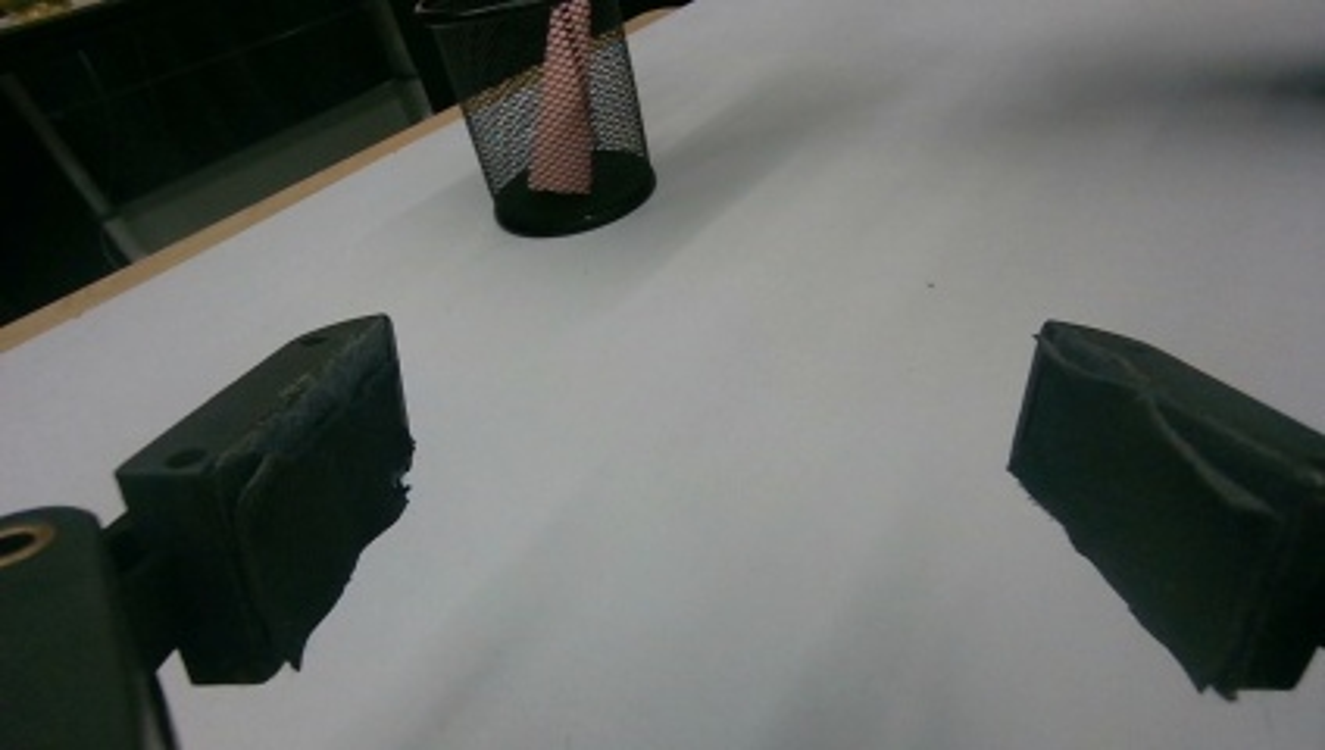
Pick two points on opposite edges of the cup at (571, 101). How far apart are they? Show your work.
Physical span ≈ 7.6 cm
Endpoints: (468, 123), (636, 88)
Span in the image = sqrt((636 - 468)^2 + (123 - 88)^2) = 172 px
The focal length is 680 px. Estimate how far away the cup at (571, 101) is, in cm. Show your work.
Depth = focal length * physical span / span in the image = 680 * 7.6 / 172 = 30.0 cm
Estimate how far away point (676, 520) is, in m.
0.182
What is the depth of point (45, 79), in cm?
126.2
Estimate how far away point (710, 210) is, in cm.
31.4
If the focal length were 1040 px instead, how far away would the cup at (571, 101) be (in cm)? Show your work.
Depth = focal length * physical span / span in the image = 1040 * 7.6 / 172 = 46.0 cm
